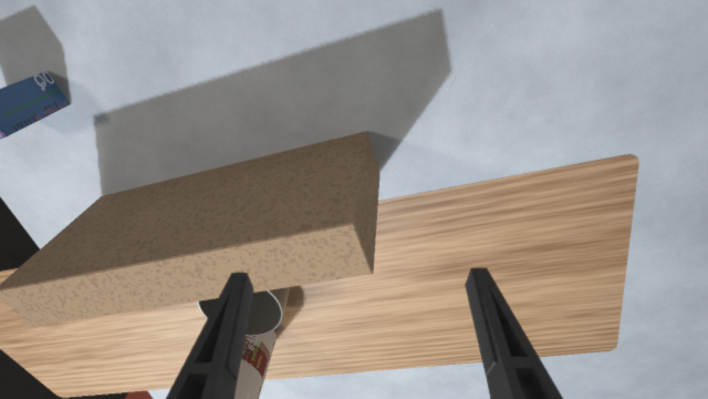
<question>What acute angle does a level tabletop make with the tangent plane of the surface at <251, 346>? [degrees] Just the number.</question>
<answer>90</answer>
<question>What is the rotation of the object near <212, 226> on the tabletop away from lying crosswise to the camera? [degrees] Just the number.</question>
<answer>17</answer>
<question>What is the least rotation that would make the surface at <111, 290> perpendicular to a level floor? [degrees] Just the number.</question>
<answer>90</answer>
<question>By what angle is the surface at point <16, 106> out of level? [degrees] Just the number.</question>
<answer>90</answer>
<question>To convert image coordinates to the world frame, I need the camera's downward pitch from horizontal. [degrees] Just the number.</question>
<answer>56</answer>
